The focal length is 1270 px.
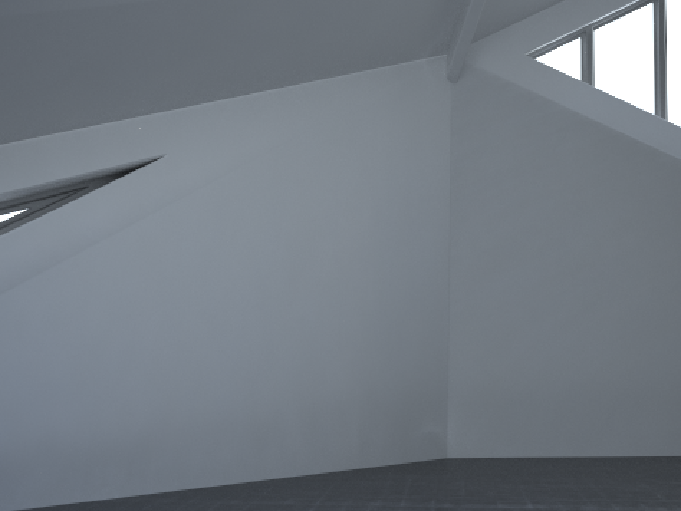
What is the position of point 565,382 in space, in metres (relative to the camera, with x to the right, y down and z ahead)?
(3.38, 1.91, 19.14)

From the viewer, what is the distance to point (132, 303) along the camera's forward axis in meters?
13.7

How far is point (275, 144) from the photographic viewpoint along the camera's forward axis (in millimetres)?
15670

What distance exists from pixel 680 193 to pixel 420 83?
15.3 feet

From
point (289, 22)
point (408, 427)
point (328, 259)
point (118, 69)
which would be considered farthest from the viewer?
point (408, 427)

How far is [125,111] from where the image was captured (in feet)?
45.5

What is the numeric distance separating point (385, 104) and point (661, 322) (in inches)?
223

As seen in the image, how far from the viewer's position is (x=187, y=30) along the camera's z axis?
1358 centimetres

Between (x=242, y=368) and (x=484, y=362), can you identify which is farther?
(x=484, y=362)

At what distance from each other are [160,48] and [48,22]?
1.80 metres

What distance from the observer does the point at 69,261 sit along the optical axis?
13.0 meters

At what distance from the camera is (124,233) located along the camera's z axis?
1359 cm

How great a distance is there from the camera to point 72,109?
13144 mm

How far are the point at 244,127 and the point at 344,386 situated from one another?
3711mm

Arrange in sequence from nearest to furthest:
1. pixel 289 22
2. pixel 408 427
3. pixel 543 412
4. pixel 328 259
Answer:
pixel 289 22 < pixel 328 259 < pixel 408 427 < pixel 543 412

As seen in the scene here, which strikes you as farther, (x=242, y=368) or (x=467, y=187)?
(x=467, y=187)

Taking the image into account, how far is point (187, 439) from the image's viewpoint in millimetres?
14318

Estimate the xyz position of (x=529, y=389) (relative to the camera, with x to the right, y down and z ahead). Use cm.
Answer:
(282, 199, 1902)

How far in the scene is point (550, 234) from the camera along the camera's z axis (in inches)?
758

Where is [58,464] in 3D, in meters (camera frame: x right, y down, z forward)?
(-2.75, 2.03, 12.83)

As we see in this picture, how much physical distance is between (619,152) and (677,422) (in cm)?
424

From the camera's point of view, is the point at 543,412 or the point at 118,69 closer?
the point at 118,69

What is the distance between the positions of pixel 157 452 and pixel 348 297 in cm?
386
